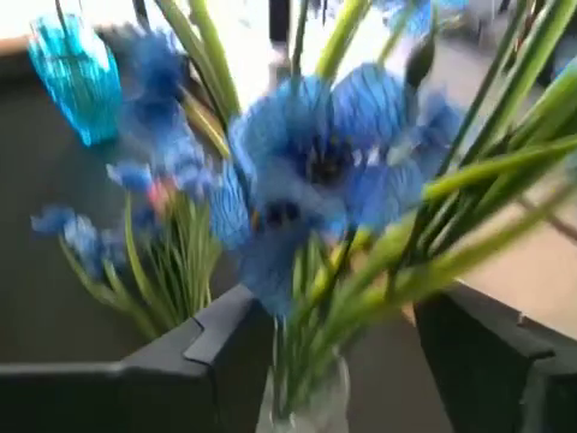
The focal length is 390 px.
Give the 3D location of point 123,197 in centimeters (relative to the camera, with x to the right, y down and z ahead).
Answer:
(-16.2, -1.8, 39.5)

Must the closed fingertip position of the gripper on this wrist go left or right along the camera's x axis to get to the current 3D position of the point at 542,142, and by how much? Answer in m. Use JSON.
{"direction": "right", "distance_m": 0.031}

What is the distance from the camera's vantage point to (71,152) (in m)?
0.439

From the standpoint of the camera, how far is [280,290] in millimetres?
83

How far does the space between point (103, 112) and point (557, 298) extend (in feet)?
1.591

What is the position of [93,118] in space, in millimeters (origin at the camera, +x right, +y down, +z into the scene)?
(-208, -105, 429)

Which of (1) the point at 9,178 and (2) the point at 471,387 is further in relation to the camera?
(1) the point at 9,178

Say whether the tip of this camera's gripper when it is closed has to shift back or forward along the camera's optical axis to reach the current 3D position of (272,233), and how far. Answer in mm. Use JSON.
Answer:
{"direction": "back", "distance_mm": 33}

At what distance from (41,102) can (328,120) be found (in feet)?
1.781

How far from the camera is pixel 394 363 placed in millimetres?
287

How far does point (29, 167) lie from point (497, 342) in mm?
472

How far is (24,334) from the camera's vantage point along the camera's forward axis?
29.6 centimetres

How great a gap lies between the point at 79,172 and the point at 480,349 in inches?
17.10

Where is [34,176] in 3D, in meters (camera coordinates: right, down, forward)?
(-0.258, -0.041, 0.411)

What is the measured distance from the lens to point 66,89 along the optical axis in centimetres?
39.9

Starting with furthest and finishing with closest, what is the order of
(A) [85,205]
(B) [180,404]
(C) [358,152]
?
(A) [85,205]
(C) [358,152]
(B) [180,404]

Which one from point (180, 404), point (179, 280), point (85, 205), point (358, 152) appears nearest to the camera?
point (180, 404)

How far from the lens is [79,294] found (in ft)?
1.050

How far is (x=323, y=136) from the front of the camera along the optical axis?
72mm

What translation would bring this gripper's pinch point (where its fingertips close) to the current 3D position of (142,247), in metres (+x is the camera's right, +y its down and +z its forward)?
(-0.133, 0.006, 0.211)

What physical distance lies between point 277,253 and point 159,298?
244mm

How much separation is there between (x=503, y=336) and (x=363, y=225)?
30 millimetres

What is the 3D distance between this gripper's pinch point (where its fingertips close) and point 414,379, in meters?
0.212

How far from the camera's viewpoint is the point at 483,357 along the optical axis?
0.068m

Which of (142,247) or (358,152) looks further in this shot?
(142,247)

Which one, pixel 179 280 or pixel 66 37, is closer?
pixel 179 280

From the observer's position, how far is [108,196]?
39.6cm
